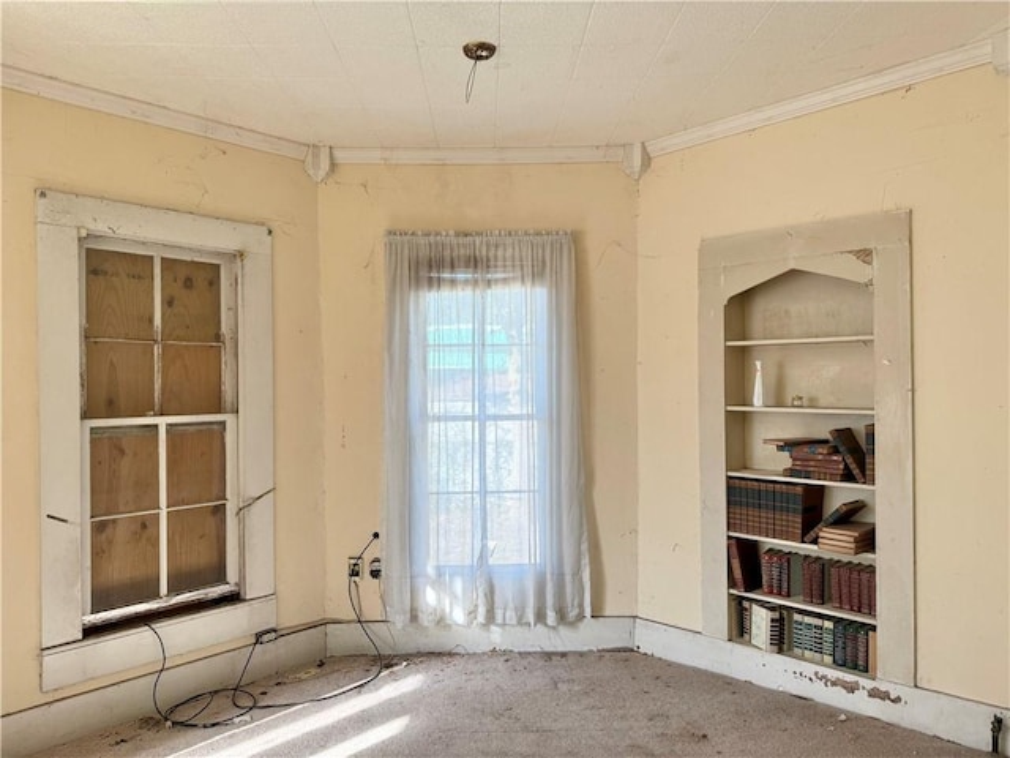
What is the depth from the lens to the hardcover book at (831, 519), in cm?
308.2
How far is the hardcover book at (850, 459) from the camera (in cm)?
301.0
